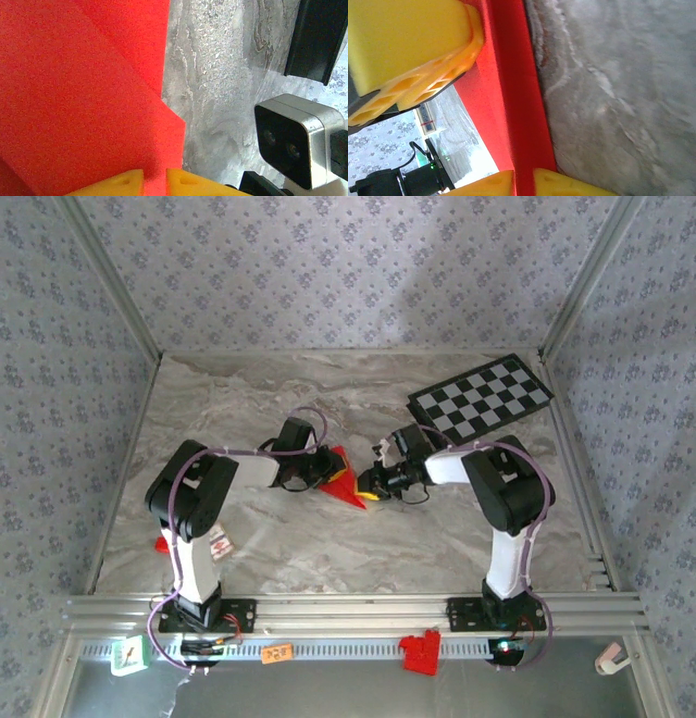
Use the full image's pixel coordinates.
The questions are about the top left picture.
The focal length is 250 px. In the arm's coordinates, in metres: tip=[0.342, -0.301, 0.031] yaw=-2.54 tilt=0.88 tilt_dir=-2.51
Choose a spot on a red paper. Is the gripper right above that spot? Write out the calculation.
Red paper: pixel (59, 76)
Going straight down, the gripper lands at: (147, 178)
Offset right in the picture ~ -0.024 m
Offset up in the picture ~ 0.048 m
Picture right, in the arm's axes = (cos(yaw), sin(yaw)) = (cos(-2.54), sin(-2.54)) = (-0.824, -0.566)
Picture up, in the arm's axes = (-sin(yaw), cos(yaw)) = (0.566, -0.824)
Move = offset right * picture right + offset up * picture up = -0.024 * (-0.824, -0.566) + 0.048 * (0.566, -0.824) = (0.047, -0.026) m
New position = tip + move = (0.342, -0.301) + (0.047, -0.026) = (0.389, -0.327) m
Distance to move = sqrt(0.047**2 + (-0.026)**2) = 0.054 m
Lined up (within 0.02 m)? 0.054 >= 0.02, so no
